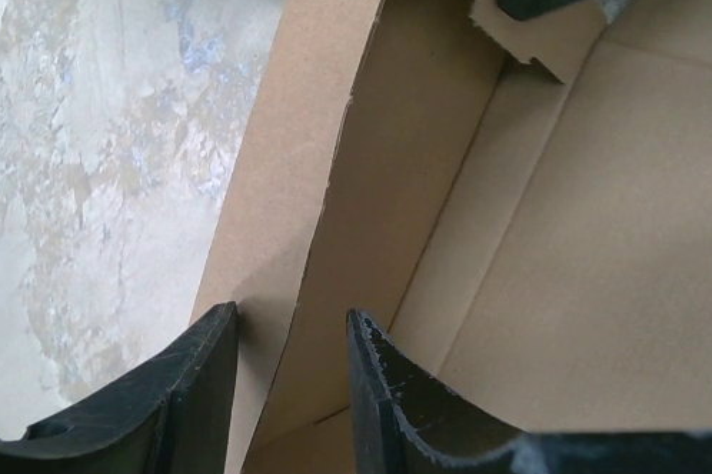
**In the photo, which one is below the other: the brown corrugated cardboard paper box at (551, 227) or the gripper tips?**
the gripper tips

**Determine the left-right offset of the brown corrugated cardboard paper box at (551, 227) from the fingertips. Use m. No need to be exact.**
right: 0.10 meters

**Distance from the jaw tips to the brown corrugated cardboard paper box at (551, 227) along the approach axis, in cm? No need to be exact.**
7 centimeters

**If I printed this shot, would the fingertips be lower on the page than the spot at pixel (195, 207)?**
yes

